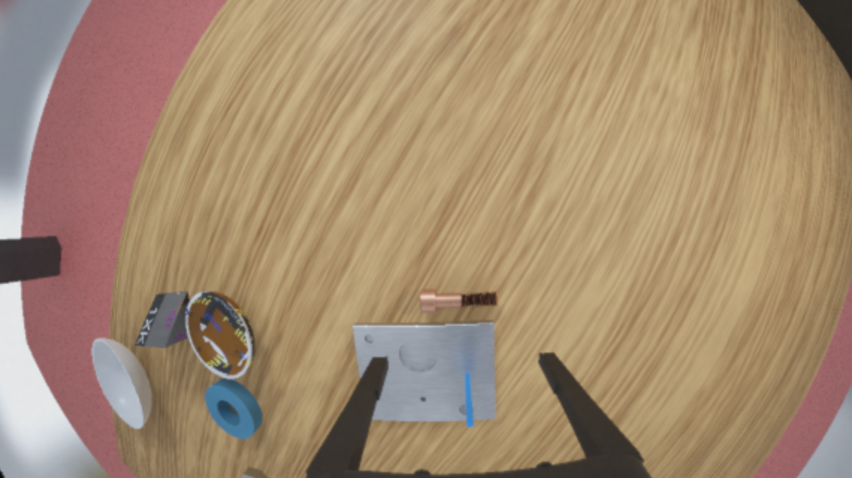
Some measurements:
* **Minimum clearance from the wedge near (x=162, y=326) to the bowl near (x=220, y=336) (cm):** 1.1
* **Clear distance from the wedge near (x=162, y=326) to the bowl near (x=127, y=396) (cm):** 7.1
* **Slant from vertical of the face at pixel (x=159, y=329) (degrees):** 41
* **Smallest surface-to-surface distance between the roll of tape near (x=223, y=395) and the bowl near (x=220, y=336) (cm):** 1.7
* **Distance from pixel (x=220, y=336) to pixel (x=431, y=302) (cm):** 22.7
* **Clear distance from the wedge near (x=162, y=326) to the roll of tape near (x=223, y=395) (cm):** 5.6
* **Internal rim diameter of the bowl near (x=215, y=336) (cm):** 8.1
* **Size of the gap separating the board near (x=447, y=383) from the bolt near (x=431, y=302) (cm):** 1.1
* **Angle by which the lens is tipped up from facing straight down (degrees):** 7
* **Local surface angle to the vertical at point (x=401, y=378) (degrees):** 90
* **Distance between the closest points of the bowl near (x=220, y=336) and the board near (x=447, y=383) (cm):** 9.8
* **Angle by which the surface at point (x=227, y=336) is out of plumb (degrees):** 90
